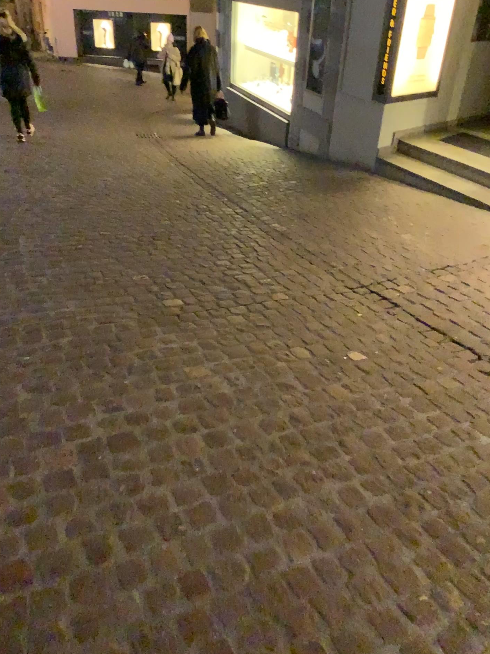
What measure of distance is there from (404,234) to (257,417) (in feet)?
8.68

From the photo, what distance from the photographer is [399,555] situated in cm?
156

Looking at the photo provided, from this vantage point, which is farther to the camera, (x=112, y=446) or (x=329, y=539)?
(x=112, y=446)

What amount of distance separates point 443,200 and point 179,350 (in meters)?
3.39

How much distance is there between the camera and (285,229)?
14.0 feet

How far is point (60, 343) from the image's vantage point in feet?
8.18

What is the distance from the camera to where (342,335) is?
2756mm

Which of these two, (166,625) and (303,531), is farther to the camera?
(303,531)

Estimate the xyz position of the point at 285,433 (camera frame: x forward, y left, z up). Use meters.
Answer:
(2.01, -0.15, -0.39)

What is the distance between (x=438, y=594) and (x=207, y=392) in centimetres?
110

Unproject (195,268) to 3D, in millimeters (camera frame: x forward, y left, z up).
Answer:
(3483, 318, 376)

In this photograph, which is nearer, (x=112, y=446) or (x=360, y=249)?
(x=112, y=446)

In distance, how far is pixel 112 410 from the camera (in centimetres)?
206

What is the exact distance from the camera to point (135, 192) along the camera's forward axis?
4.85 meters

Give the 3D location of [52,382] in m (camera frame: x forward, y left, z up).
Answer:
(2.20, 0.77, -0.22)

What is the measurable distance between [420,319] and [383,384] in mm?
771

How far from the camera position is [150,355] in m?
2.45

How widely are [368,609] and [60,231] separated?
330 cm

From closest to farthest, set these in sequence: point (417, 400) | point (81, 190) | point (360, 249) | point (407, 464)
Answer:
1. point (407, 464)
2. point (417, 400)
3. point (360, 249)
4. point (81, 190)

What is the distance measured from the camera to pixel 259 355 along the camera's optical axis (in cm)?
252

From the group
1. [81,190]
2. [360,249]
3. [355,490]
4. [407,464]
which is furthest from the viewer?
[81,190]

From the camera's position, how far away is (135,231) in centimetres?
402

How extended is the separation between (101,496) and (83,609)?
0.38 meters
